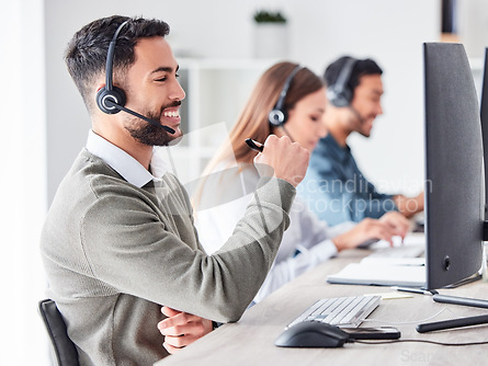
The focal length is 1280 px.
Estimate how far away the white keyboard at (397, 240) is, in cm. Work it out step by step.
Endpoints: (371, 245), (425, 243)
Real span: about 12.6 cm
Span in the image = sqrt((425 - 371)^2 + (245 - 243)^2) = 54 px
Depth = focal length * real span / span in the image = 1280 * 12.6 / 54 = 298.7 cm
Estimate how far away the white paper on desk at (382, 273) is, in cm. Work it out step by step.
Endpoints: (329, 275), (425, 279)
Real span: about 18.3 cm
Span in the image = sqrt((425 - 329)^2 + (279 - 275)^2) = 96 px
Depth = focal length * real span / span in the image = 1280 * 18.3 / 96 = 244.0 cm
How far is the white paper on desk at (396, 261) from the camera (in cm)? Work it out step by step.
Endpoints: (360, 261), (425, 262)
Real span: about 13.3 cm
Span in the image = sqrt((425 - 360)^2 + (262 - 261)^2) = 65 px
Depth = focal length * real span / span in the image = 1280 * 13.3 / 65 = 261.9 cm
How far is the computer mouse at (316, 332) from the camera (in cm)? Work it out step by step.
Endpoints: (276, 338), (349, 338)
Real span: about 10.7 cm
Span in the image = 349 - 276 = 73 px
Depth = focal length * real span / span in the image = 1280 * 10.7 / 73 = 187.6 cm
